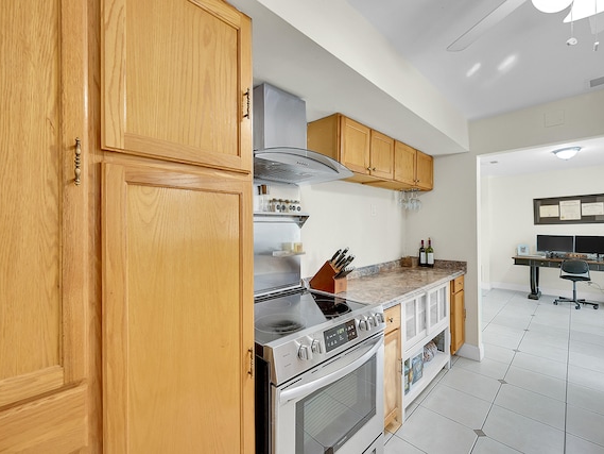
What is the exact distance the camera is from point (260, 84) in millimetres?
1660

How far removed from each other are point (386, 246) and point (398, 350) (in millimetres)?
1406

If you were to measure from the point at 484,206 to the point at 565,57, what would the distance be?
4651 millimetres

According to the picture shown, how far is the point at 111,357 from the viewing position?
782 mm

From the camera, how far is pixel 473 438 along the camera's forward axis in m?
1.82

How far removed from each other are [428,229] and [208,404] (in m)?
2.93

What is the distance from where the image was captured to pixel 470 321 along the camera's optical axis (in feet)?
9.68

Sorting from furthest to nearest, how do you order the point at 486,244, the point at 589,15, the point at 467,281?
1. the point at 486,244
2. the point at 467,281
3. the point at 589,15

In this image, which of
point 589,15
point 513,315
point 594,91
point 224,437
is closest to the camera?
point 224,437

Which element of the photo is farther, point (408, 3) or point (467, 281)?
point (467, 281)

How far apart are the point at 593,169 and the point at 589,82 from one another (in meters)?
4.00

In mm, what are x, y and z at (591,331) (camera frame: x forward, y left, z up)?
(3604, -3720, -1333)

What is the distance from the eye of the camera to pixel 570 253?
16.6 feet

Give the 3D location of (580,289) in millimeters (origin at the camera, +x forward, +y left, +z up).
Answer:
(5094, -5040, -1132)

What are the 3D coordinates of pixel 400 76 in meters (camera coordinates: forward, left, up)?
(1.84, -0.64, 0.97)

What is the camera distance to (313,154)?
1.58 metres

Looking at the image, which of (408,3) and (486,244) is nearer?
(408,3)

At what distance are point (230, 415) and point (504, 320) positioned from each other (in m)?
4.41

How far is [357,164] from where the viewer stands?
216 cm

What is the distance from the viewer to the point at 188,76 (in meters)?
0.94

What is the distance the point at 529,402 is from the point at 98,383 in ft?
9.29

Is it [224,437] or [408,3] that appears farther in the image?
[408,3]

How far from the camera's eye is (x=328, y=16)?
4.35ft
